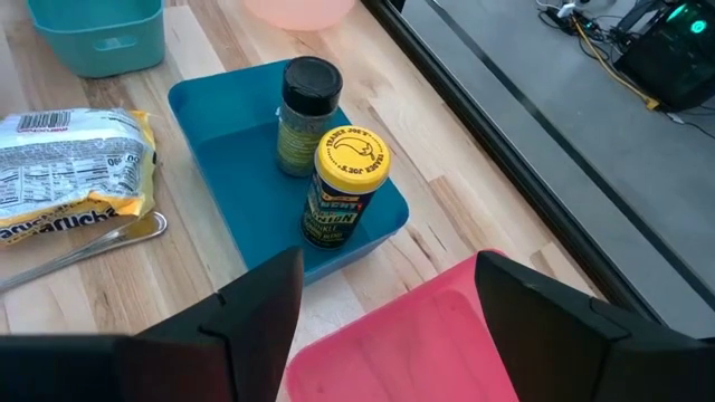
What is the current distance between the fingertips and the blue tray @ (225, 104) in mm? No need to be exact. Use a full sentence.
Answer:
Distance from the claw tips to the blue tray is estimated at 276 millimeters.
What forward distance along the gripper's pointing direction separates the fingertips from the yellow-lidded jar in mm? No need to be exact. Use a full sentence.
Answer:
The fingertips would draw level with the yellow-lidded jar after a forward move of 124 millimeters.
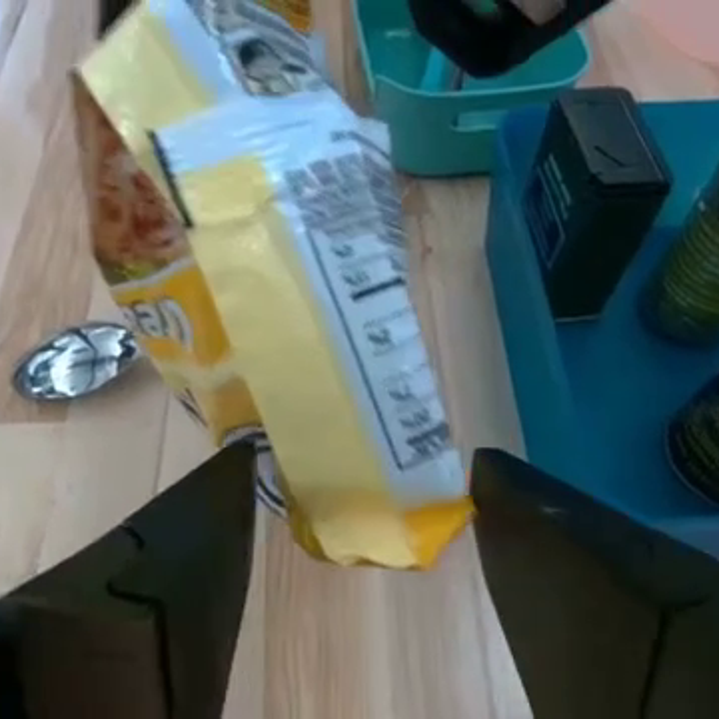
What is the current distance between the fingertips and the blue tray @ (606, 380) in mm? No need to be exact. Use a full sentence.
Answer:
Distance from the claw tips to the blue tray @ (606, 380) is estimated at 212 millimeters.
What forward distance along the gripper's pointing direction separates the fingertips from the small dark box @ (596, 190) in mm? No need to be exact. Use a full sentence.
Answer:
The fingertips would draw level with the small dark box after a forward move of 145 millimeters.
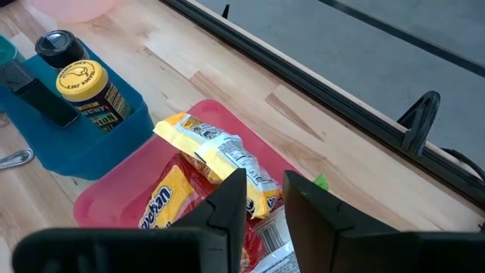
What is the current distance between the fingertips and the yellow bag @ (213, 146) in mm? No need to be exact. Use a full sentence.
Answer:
Distance from the claw tips to the yellow bag @ (213, 146) is estimated at 98 millimeters.
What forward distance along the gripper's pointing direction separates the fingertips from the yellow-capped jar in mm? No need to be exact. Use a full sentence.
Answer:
The fingertips would draw level with the yellow-capped jar after a forward move of 155 millimeters.
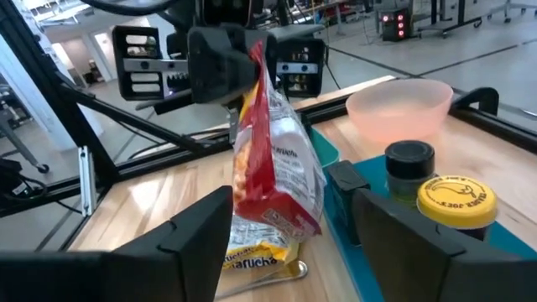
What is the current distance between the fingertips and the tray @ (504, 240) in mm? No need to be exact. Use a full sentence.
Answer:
Distance from the claw tips to the tray @ (504, 240) is estimated at 202 millimeters.
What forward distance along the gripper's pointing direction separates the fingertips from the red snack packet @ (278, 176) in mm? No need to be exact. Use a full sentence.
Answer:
The fingertips would draw level with the red snack packet after a forward move of 22 millimeters.
